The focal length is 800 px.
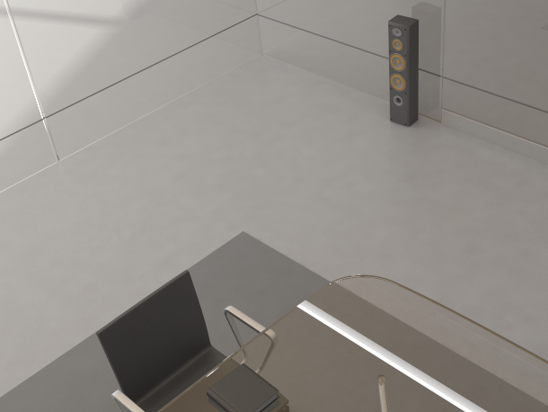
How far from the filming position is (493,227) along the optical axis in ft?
14.1

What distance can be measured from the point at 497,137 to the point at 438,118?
0.46m

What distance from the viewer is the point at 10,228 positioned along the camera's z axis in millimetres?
4743

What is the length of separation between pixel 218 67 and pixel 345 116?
1159 mm

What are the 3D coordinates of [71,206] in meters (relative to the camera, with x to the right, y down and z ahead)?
(-1.22, 0.00, 4.86)

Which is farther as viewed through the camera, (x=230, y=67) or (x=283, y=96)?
(x=230, y=67)

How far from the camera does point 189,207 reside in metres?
4.73

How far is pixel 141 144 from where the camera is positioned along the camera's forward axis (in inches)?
211

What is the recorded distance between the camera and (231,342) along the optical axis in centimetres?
382

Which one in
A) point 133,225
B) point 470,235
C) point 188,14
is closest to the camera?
point 470,235

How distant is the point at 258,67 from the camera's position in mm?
6054

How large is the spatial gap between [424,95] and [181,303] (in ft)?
8.94

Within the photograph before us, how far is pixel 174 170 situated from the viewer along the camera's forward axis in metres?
5.06

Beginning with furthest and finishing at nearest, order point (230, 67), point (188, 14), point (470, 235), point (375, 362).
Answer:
point (230, 67) → point (188, 14) → point (470, 235) → point (375, 362)

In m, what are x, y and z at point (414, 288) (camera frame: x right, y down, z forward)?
(0.71, 0.41, 3.98)

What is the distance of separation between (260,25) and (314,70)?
1.94 ft

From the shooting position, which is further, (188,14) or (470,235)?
(188,14)

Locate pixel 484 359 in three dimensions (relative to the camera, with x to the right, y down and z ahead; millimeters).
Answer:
(705, 512, 2641)

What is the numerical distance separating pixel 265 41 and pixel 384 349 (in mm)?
3835

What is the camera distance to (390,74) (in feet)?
16.5

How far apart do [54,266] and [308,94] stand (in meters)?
2.20

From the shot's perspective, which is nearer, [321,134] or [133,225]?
[133,225]

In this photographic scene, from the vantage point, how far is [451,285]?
13.0 feet
